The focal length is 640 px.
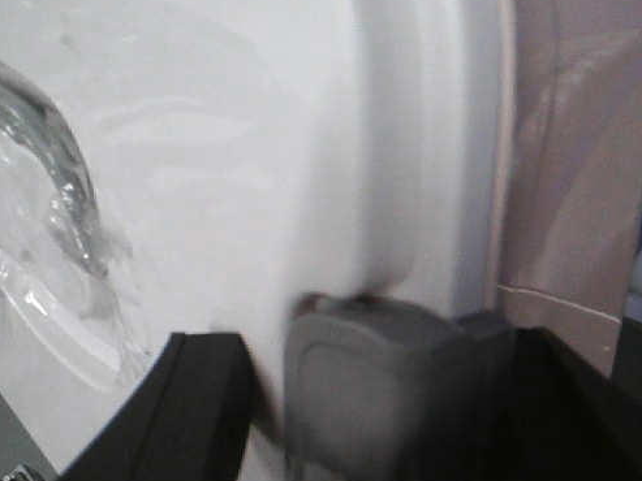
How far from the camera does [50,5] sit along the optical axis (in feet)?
0.46

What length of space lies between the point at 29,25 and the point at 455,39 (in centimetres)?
11.1

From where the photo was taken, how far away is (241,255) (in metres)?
0.12

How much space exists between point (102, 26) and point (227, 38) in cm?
3.9

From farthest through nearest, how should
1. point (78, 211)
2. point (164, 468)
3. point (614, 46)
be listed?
point (78, 211) → point (614, 46) → point (164, 468)

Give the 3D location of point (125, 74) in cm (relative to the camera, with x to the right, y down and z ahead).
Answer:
(-3.9, -3.3, 12.9)

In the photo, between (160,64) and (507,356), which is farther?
(160,64)

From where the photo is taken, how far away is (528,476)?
0.271 feet

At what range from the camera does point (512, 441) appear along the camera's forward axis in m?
0.09

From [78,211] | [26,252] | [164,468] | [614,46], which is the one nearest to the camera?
[164,468]

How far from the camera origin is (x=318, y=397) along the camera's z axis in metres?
0.10

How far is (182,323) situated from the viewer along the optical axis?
148 millimetres

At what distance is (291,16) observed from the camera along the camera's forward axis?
0.295 feet

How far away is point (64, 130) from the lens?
15.6 cm

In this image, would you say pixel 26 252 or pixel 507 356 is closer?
pixel 507 356

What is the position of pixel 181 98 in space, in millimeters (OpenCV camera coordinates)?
(-25, -26, 117)

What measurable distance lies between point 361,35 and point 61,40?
0.287 ft

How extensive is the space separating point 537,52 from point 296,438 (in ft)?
0.23

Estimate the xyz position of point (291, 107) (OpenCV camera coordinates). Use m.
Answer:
(-0.004, -0.020, 0.097)

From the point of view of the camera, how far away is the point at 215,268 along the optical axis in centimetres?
12.7

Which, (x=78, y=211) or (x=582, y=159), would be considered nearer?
(x=582, y=159)

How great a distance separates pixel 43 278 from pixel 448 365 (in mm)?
167
